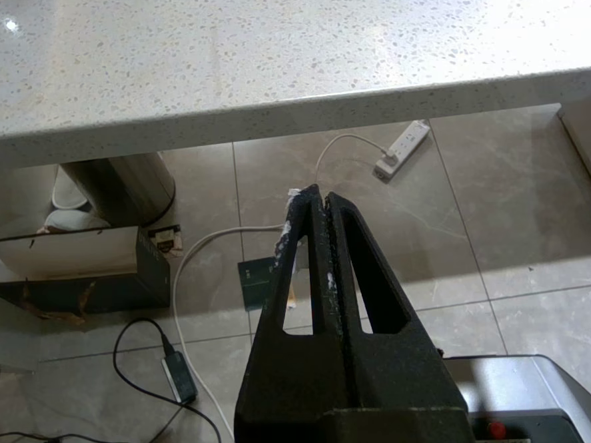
How far back is the power strip at pixel 402,150 relative to pixel 124,276, as seen by the camera? Answer: 392 mm
Tell me the distance between pixel 572,217 and the power strip at pixel 402,150. Answer: 491 mm
How far into the scene is pixel 100,418, counting from the camera? Answer: 964 mm
